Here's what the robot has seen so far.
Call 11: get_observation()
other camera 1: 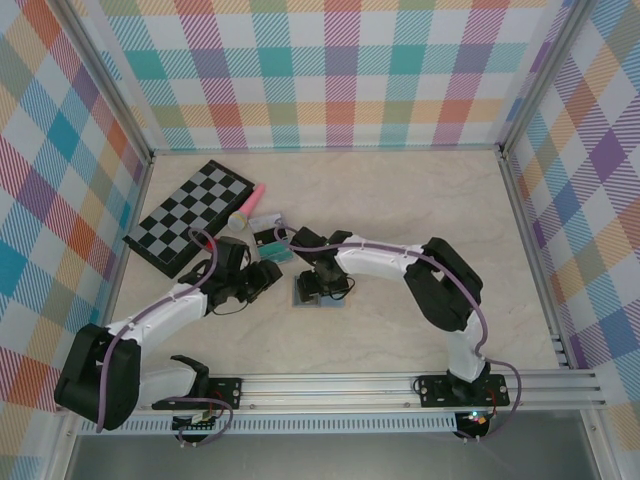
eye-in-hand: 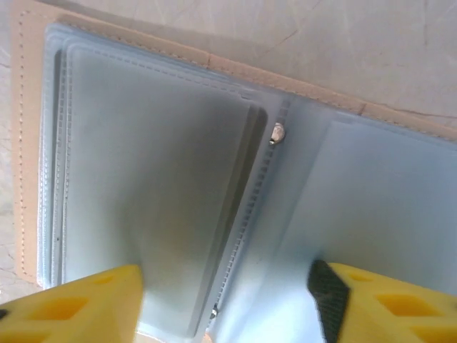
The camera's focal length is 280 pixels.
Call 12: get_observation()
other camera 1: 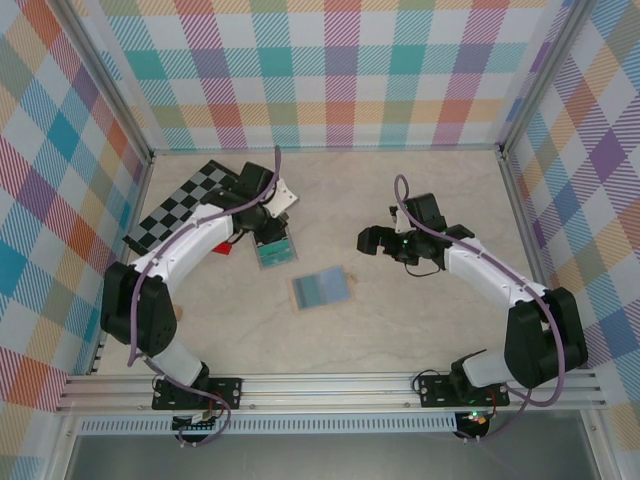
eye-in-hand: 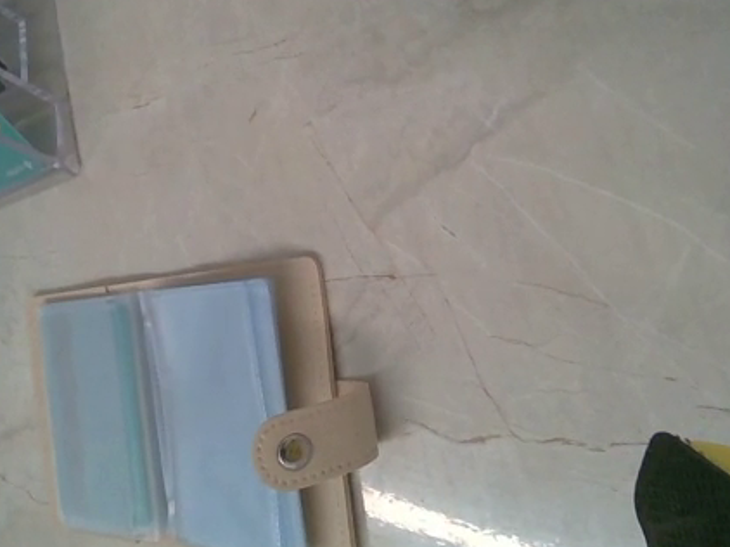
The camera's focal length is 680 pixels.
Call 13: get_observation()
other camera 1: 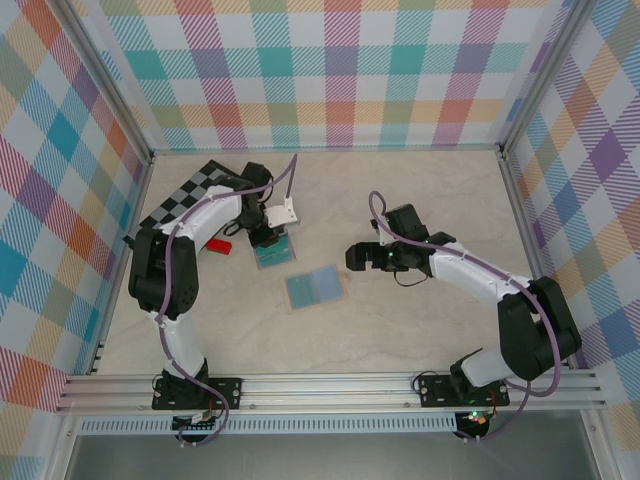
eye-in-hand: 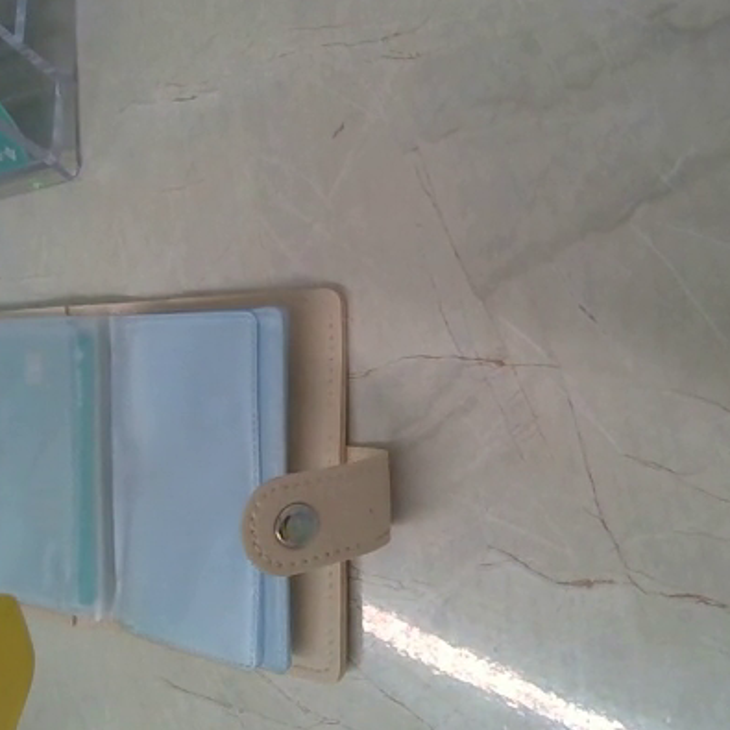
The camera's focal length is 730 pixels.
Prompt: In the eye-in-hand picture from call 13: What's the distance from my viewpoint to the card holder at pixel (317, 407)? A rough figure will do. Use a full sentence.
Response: The estimated depth of the card holder at pixel (317, 407) from the camera is 193 millimeters.

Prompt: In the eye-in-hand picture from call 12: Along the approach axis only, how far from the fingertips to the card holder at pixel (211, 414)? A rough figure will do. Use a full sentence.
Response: Along where the gripper points, the separation between its tips and the card holder at pixel (211, 414) is 116 millimeters.

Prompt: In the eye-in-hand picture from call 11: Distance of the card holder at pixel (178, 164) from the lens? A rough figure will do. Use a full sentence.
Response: The card holder at pixel (178, 164) sits 86 millimeters from the camera.

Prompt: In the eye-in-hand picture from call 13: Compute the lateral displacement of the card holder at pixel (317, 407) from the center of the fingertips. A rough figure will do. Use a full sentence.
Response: The off-center distance of the card holder at pixel (317, 407) from the gripper centerline is 18 millimeters left.

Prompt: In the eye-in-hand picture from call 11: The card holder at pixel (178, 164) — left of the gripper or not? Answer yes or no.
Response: Yes.

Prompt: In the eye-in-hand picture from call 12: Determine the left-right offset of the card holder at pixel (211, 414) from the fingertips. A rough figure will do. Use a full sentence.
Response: The side offset from the fingertips to the card holder at pixel (211, 414) works out to 32 millimeters left.

